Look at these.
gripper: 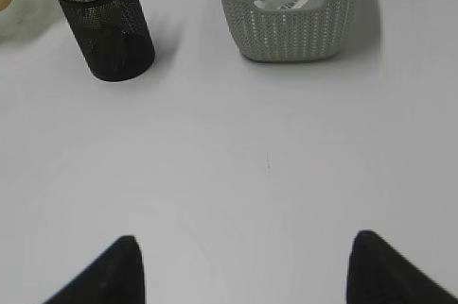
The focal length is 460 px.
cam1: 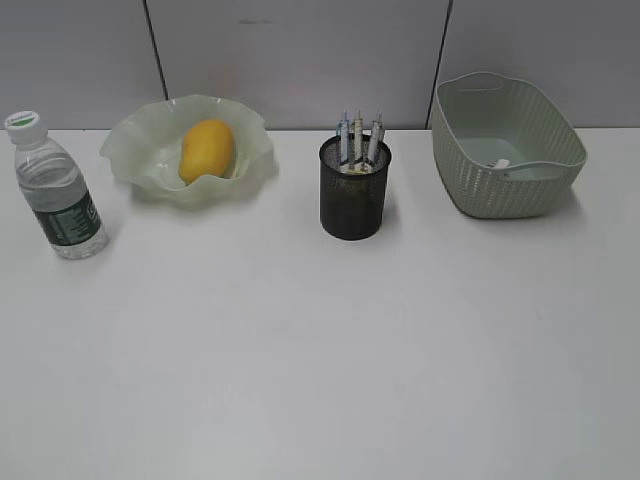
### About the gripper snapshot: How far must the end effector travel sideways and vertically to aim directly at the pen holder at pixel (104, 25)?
To aim the arm at the pen holder at pixel (104, 25), jog it 5.3 in left and 0.6 in up.

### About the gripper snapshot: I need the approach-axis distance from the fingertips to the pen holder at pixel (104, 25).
The gripper's remaining advance to be level with the pen holder at pixel (104, 25) is 15.2 in.

